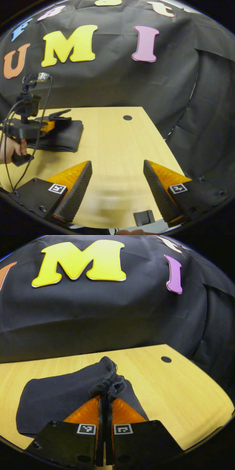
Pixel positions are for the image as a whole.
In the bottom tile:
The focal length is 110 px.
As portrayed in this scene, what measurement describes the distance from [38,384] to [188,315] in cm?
79.9

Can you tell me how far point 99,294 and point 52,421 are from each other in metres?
0.382

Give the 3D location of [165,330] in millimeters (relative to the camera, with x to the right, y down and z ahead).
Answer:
(261, -132, 510)

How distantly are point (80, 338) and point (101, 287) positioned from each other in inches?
9.09

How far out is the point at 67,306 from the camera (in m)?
0.291

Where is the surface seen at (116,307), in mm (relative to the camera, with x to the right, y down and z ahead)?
(-1, -187, 352)

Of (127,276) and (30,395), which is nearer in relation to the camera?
(30,395)

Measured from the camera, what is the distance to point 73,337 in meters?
0.369

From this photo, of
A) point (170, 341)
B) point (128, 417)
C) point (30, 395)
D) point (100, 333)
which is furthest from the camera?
point (170, 341)

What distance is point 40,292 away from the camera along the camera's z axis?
0.707 ft

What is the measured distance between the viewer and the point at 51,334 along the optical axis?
1.069 feet

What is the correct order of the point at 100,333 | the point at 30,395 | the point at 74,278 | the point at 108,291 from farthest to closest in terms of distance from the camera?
the point at 100,333 → the point at 108,291 → the point at 74,278 → the point at 30,395

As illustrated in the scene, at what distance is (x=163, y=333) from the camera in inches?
20.28

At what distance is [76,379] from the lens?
25.4 cm

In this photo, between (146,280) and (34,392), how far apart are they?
1.880ft

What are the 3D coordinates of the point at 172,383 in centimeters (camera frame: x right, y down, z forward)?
(20.3, 12.7, 32.9)

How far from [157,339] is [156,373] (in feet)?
0.794

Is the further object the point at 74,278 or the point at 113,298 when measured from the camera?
the point at 113,298

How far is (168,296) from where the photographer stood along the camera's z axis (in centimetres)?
38.7

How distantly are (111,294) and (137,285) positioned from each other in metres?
0.115

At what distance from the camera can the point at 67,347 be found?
38.1 centimetres

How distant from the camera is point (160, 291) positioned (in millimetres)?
360
